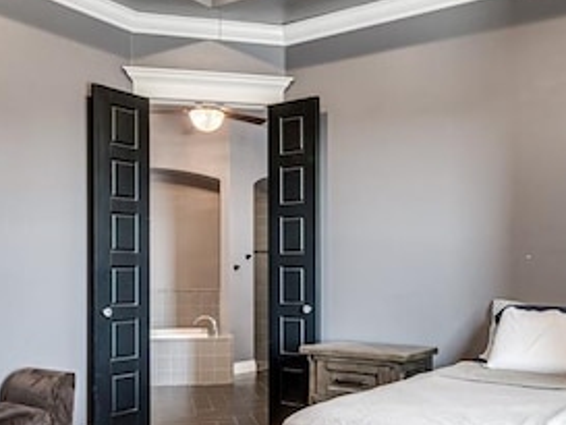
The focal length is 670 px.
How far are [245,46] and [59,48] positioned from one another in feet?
4.58

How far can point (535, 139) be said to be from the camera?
4.06 metres

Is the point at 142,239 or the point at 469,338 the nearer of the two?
the point at 469,338

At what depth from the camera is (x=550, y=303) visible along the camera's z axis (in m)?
3.88

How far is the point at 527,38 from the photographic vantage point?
4.16 meters

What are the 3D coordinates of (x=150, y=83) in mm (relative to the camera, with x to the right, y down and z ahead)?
(-975, -946, 5234)

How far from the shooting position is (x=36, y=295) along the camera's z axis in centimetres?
444

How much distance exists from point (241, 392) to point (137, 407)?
6.58 ft

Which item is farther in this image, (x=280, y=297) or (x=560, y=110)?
(x=280, y=297)

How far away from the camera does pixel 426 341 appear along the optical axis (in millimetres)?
4467

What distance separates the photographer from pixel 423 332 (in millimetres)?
4488

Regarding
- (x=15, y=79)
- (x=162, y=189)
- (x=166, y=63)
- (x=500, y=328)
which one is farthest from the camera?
(x=162, y=189)

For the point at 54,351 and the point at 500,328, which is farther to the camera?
the point at 54,351

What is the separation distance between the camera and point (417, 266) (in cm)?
456

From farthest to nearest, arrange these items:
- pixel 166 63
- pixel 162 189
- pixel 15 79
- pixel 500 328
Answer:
pixel 162 189
pixel 166 63
pixel 15 79
pixel 500 328

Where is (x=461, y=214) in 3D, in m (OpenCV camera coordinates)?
(1.19, 0.02, 4.36)

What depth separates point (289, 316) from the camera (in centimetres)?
504

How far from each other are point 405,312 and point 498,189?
1.07m

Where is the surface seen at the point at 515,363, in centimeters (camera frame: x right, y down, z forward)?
(124, 81, 342)

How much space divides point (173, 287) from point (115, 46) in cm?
431

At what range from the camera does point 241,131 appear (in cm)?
823

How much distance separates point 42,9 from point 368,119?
228 cm

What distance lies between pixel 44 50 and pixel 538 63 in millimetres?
3167
